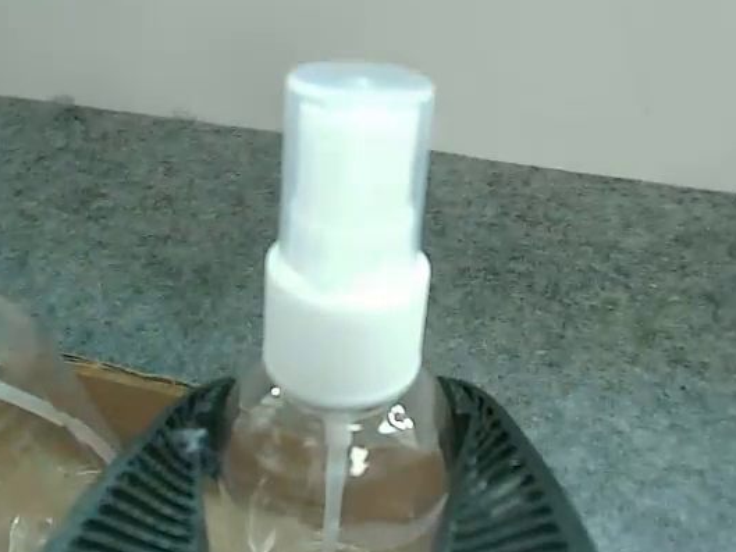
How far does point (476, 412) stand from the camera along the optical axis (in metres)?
0.110

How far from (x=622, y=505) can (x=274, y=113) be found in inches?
8.50

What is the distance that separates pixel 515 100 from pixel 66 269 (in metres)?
0.194

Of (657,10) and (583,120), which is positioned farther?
(583,120)

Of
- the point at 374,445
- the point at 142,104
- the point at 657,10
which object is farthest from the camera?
the point at 142,104

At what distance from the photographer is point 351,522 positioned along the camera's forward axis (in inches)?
4.16

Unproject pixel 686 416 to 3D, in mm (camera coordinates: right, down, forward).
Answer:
(102, 45, 205)

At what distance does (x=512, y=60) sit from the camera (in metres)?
0.252

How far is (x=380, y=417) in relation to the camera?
103mm

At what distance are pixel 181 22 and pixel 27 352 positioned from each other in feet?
0.631

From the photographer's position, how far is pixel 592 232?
257 millimetres

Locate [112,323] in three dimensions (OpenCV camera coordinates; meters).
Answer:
(-0.093, 0.017, 0.227)

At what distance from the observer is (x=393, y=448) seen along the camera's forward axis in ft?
0.342

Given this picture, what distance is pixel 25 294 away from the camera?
236 mm

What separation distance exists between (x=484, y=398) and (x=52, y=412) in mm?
94

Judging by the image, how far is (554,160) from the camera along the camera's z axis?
0.282 metres

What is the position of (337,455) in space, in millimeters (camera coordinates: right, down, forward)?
(-5, 29, 103)

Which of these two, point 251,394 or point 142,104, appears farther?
point 142,104

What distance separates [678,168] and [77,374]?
246mm

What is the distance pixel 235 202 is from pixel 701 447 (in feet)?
0.641

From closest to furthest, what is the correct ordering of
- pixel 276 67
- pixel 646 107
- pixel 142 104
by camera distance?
pixel 646 107, pixel 276 67, pixel 142 104

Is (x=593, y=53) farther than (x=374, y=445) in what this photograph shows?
Yes

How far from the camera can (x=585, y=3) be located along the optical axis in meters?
0.230
